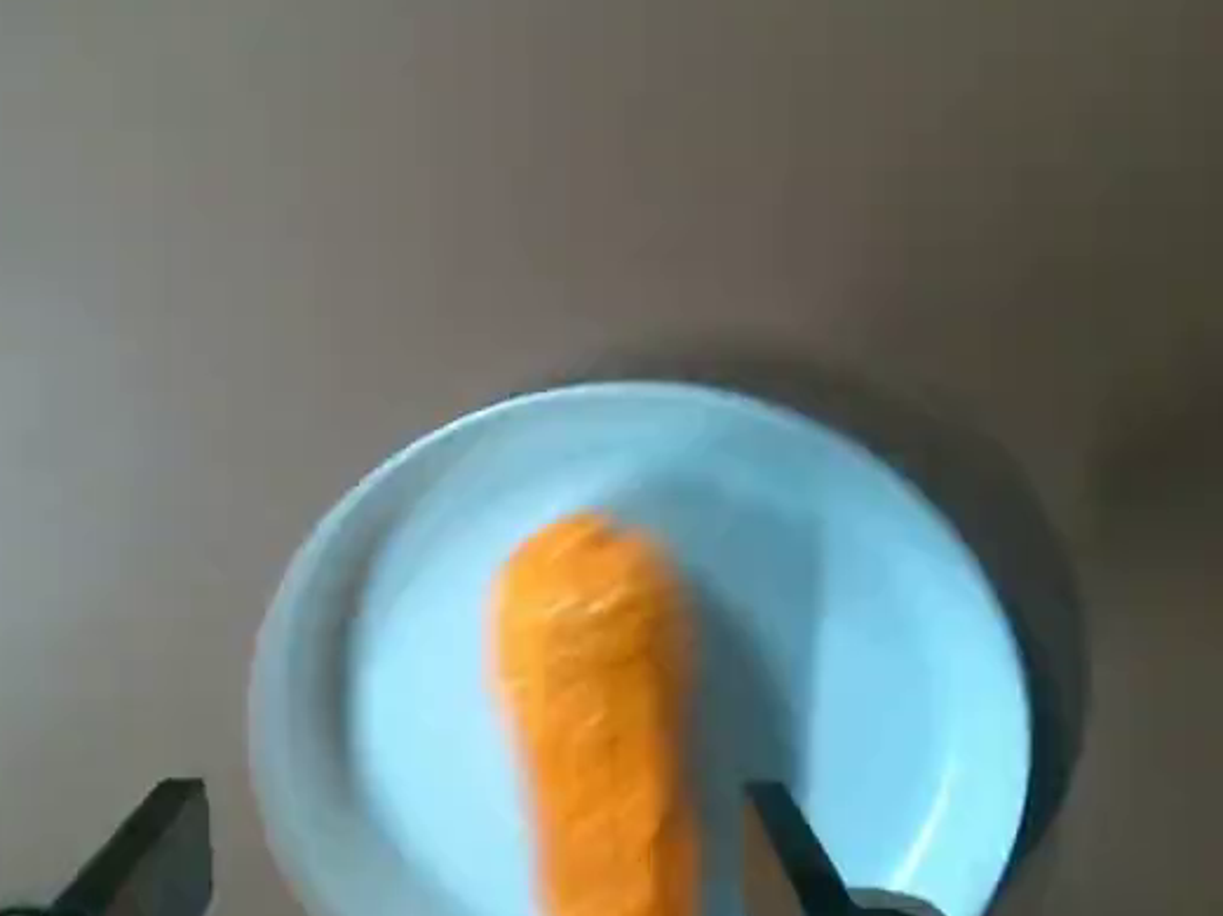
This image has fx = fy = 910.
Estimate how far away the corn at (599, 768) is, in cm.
21.4
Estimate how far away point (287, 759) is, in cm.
25.1
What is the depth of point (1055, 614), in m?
0.23
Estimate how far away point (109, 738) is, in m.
0.27
